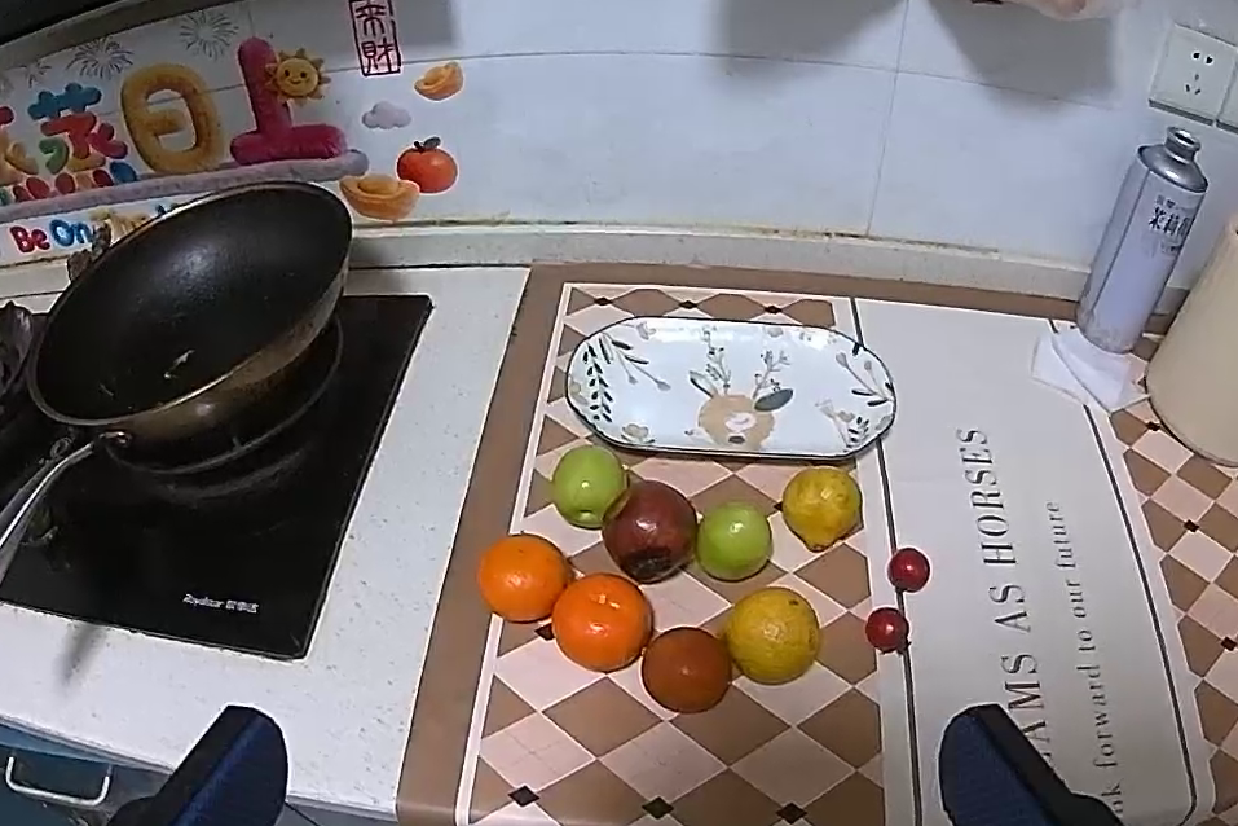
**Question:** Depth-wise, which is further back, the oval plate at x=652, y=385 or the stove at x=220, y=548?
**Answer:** oval plate

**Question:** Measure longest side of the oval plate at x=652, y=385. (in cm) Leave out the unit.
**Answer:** 28.2

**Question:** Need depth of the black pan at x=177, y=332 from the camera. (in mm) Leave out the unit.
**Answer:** 674

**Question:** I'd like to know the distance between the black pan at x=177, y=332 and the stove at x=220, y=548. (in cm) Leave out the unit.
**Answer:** 23.4

